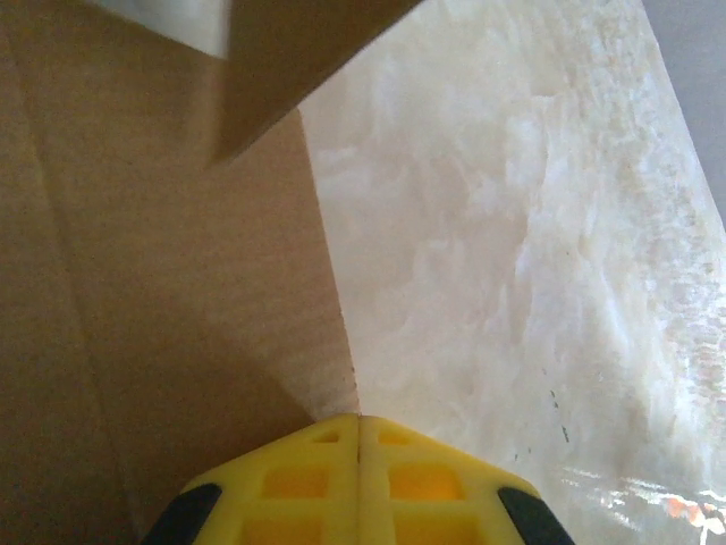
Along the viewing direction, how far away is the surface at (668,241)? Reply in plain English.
About 0.277 m from the camera.

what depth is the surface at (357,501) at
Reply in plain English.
It's roughly 0.060 m from the lens.

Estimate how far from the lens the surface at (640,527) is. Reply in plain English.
I'd say 0.190 m.

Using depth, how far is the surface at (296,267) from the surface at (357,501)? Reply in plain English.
Straight line: 0.053 m.

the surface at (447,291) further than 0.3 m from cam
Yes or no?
No

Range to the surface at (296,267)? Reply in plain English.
The surface at (296,267) sits about 0.100 m away.

